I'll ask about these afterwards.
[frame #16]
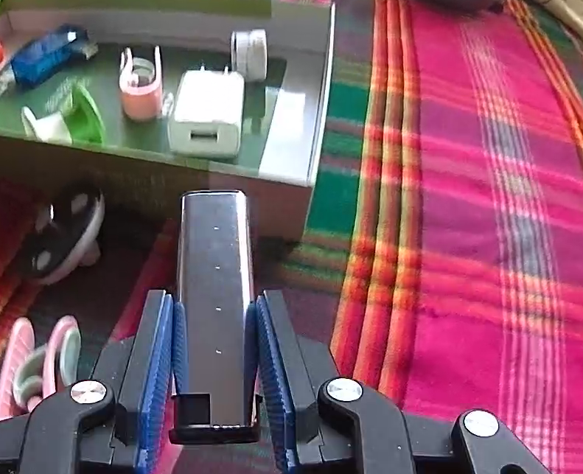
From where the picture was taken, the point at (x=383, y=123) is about 9.3 inches away.
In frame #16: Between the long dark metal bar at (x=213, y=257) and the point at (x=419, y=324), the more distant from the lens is the point at (x=419, y=324).
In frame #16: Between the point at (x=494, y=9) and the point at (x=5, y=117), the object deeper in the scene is the point at (x=494, y=9).
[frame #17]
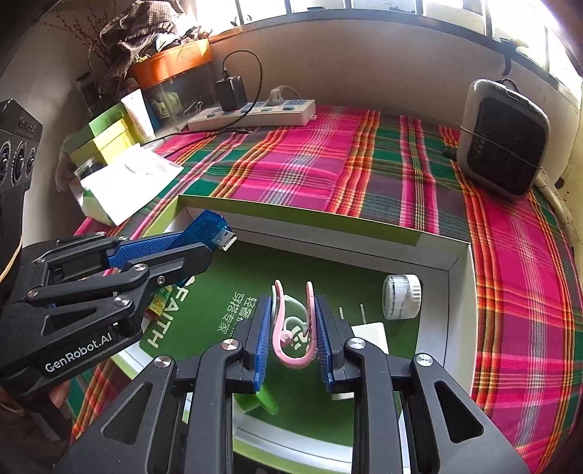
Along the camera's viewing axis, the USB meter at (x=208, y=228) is 5.5 inches out.
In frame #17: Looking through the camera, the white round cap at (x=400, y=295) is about 4.4 inches away.
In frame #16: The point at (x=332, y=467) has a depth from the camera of 2.8 inches.
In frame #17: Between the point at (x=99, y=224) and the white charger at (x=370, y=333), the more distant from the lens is the point at (x=99, y=224).
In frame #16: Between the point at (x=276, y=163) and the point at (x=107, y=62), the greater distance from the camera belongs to the point at (x=107, y=62).
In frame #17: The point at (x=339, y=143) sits 10.8 inches from the camera.
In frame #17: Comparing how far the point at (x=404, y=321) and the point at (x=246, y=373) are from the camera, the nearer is the point at (x=246, y=373).
